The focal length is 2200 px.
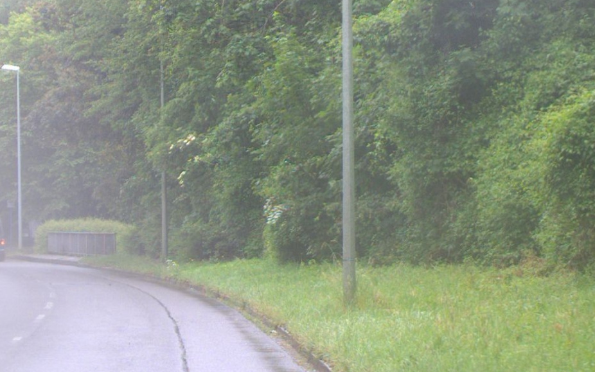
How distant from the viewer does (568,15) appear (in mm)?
40167

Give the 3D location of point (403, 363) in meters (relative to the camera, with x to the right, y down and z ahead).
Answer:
(0.93, 1.55, 19.33)

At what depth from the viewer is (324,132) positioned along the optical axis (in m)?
49.8

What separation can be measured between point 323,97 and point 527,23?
32.6 feet

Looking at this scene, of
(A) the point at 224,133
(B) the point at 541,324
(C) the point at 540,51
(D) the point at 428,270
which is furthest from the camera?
(A) the point at 224,133

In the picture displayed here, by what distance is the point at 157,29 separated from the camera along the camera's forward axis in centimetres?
6817

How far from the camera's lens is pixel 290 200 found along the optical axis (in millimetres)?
50595

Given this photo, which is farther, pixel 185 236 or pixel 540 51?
pixel 185 236

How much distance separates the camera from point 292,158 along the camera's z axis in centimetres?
4996

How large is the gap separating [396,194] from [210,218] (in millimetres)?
20382

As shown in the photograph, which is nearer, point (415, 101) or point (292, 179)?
point (415, 101)

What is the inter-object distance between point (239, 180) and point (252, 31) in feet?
17.7

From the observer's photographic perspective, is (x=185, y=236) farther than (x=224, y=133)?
Yes

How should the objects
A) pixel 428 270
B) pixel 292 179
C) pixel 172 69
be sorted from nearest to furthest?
pixel 428 270
pixel 292 179
pixel 172 69

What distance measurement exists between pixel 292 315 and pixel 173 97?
118ft

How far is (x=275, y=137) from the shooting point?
4919 centimetres

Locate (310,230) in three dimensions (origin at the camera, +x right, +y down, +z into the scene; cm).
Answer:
(30, 105, 5174)

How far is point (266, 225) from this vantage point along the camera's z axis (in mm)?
60396

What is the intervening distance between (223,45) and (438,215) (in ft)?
73.5

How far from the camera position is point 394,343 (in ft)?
72.3

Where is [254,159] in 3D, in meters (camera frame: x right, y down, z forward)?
(-1.18, -0.71, 60.29)

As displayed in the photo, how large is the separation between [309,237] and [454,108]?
38.3ft

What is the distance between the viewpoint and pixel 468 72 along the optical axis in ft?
133
